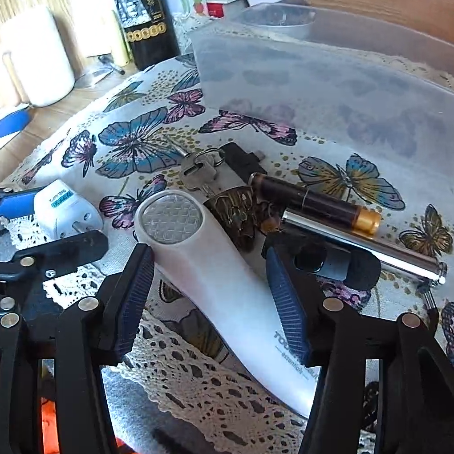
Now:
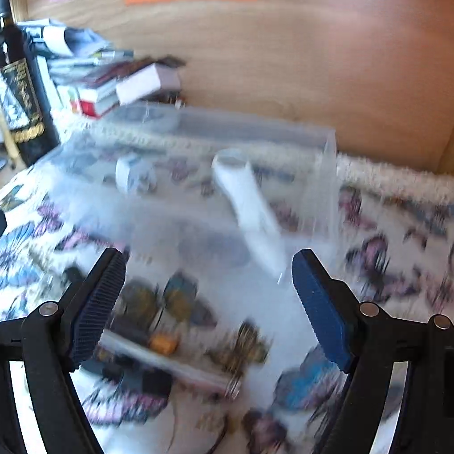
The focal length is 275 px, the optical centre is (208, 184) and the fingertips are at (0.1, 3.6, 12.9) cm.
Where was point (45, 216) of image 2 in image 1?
[180, 103]
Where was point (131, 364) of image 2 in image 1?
[327, 250]
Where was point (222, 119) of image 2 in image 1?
[365, 25]
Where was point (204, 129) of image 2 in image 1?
[341, 38]
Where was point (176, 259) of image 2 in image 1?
[349, 143]
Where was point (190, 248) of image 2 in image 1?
[360, 133]
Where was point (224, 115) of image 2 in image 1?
[368, 20]
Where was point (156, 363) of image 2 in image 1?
[360, 245]
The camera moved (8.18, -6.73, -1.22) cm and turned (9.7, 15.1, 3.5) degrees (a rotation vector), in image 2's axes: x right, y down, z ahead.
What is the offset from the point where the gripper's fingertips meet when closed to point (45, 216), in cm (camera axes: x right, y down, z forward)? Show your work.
Match in image 1: (180, 103)
Lens distortion: too large to triangulate
Depth by eye ≈ 26.7 cm
Right of the camera ≈ -18.1 cm
Down from the camera ≈ 3.6 cm
Offset = (right, down, depth) - fingertips = (-18.1, 3.6, 26.7) - (0.1, 3.6, 12.9) = (-18.2, 0.0, 13.8) cm
Between the fingers? no
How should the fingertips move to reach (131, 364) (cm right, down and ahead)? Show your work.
Match in image 1: (327, 250)
Lens distortion: too large to triangulate
Depth by eye ≈ 14.6 cm
Right of the camera ≈ -5.0 cm
Down from the camera ≈ 11.7 cm
Offset = (right, down, depth) - fingertips = (-5.0, 11.7, 14.6) - (0.1, 3.6, 12.9) = (-5.1, 8.1, 1.7) cm
Between the fingers? no
